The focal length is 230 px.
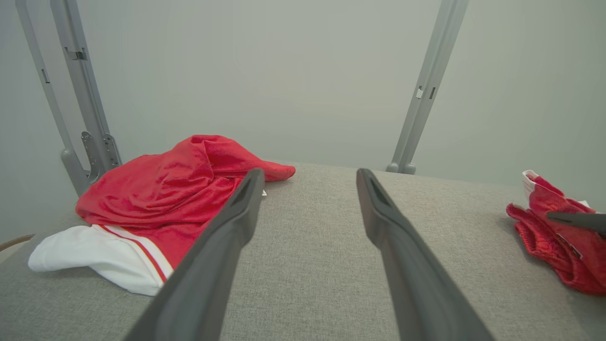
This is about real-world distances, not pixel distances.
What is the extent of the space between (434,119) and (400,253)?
31.02 inches

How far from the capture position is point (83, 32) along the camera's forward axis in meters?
0.620

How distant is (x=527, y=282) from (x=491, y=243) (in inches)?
2.25

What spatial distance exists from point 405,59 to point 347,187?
47.1 centimetres

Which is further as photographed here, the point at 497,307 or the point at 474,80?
the point at 474,80

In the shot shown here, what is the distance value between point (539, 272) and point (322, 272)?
269mm

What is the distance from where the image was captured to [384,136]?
2.482 feet

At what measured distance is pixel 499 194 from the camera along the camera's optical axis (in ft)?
1.433

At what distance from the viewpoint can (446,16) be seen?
0.596 metres

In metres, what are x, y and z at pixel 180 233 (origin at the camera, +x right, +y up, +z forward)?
(-0.134, -0.078, 0.252)

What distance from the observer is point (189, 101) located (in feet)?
2.335

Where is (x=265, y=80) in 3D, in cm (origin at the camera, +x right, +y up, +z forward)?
(-10.8, 24.4, 68.0)

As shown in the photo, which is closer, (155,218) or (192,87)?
(155,218)

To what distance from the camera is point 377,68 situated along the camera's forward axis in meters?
0.661

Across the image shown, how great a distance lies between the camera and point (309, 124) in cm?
74.3

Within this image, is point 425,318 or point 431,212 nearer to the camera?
point 425,318

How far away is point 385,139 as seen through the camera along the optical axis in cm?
76.1
